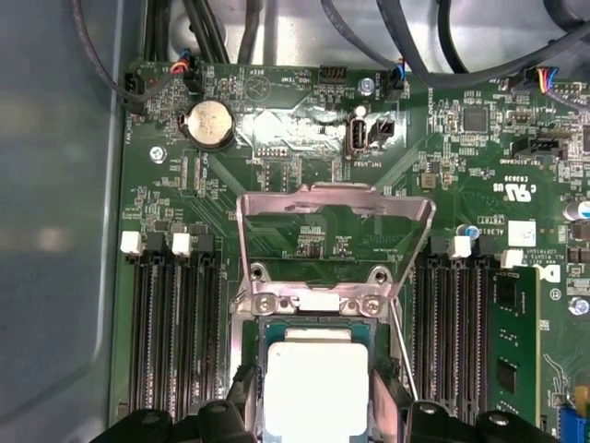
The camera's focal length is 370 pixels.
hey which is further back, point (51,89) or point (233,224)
Point (233,224).
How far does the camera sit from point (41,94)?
11.6 cm.
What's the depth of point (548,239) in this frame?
16.9 cm.
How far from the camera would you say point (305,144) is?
16.9 cm.
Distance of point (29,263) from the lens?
11.2 cm.
